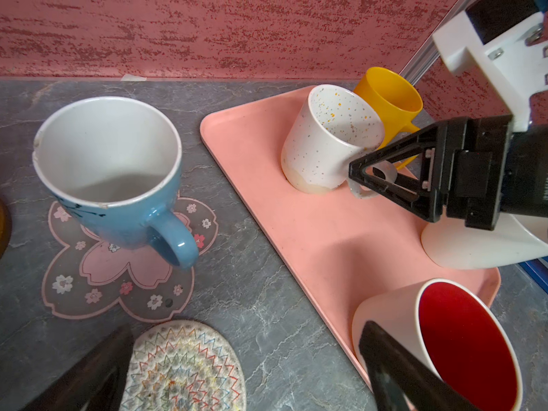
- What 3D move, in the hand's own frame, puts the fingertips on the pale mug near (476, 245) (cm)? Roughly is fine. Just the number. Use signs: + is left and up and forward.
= (-25, -6, +14)
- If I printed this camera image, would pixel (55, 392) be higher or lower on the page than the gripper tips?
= lower
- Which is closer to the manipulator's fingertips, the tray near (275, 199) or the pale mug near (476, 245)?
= tray
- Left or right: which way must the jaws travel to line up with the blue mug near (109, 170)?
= left
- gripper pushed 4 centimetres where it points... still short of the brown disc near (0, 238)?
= yes
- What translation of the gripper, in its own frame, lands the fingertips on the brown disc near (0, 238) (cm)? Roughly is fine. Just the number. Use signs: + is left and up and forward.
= (+20, -2, +10)
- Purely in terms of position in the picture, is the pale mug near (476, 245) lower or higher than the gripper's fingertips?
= higher
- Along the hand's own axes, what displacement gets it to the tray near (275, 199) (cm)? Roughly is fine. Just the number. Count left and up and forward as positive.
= (-4, -4, +20)
